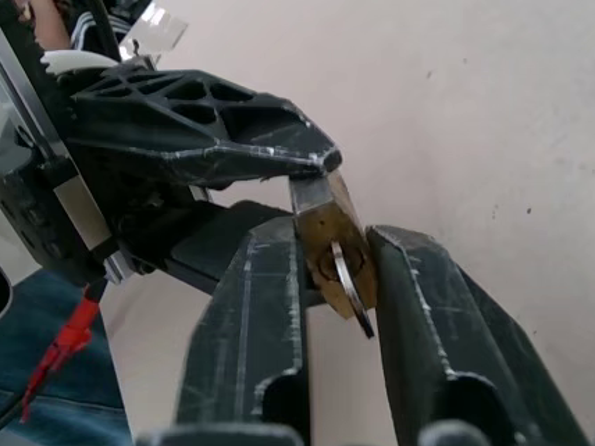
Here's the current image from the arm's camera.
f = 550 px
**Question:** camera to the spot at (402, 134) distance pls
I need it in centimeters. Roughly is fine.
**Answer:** That's 23 cm.

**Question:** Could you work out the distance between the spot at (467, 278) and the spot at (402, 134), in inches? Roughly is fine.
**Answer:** I get 6 in.

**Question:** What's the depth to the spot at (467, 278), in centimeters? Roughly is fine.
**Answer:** Around 8 cm.

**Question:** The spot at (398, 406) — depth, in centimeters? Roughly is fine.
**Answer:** Maybe 7 cm.

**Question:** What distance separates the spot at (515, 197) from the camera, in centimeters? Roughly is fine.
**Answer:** The camera is 19 cm from the spot at (515, 197).

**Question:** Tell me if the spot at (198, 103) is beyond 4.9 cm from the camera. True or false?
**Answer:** True

